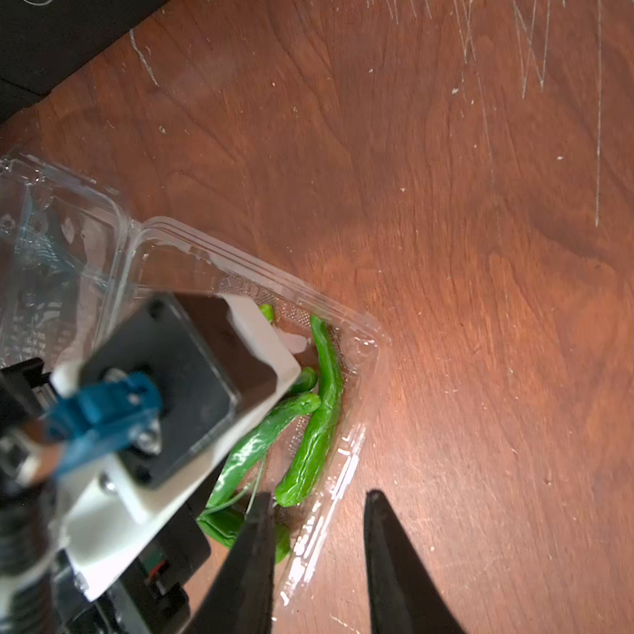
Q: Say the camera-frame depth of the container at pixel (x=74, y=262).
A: About 9.7 inches from the camera.
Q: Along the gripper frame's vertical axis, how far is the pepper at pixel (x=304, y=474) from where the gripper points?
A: In the gripper's own frame, the vertical correction needed to align with the pepper at pixel (x=304, y=474) is 2.9 inches down.
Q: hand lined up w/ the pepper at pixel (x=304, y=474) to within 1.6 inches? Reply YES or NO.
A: NO
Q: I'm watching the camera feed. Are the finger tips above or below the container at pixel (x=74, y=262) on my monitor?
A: In the camera image, the finger tips are below the container at pixel (x=74, y=262).
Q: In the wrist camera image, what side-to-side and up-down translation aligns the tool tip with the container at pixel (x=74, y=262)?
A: 7.1 inches to the left and 0.3 inches up, then it's aligned.
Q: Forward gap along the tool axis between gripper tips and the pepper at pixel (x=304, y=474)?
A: Close to 3.0 inches.
